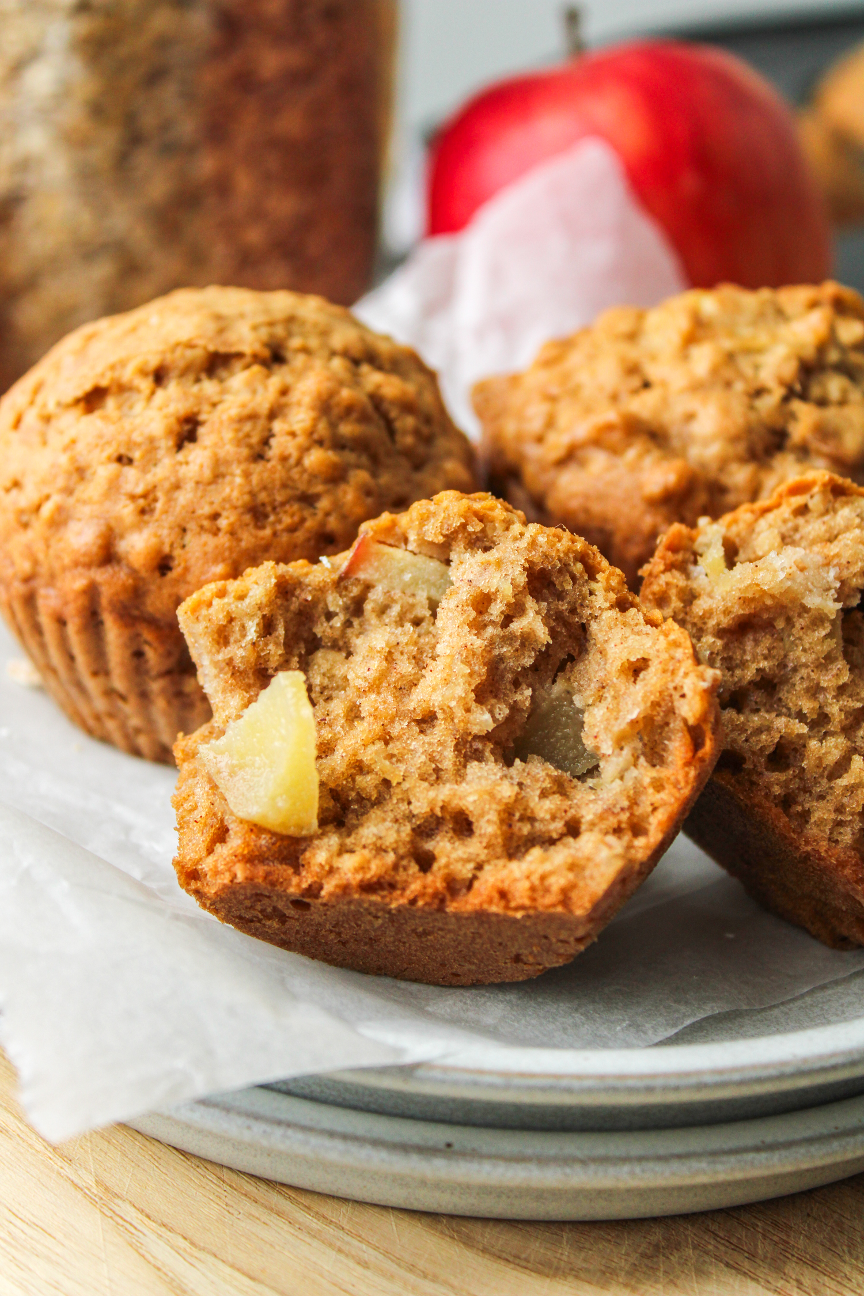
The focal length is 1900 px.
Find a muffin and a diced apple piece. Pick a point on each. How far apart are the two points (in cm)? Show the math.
Muffin: at (435, 748), depth ≈ 22.0 cm
Diced apple piece: at (271, 760), depth ≈ 21.6 cm
Gap in the image plane ≈ 1.9 cm
Depth gap = 22.0 − 21.6 = 0.4 cm
Straight-line distance = √(gap in the image plane² + depth gap²) = √(1.9² + 0.4²) = 1.9 cm
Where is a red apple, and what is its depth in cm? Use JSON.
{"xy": [661, 149], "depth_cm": 38.0}
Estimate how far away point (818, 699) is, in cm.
22.8
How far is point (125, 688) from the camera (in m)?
0.264
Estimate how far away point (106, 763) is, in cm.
26.9
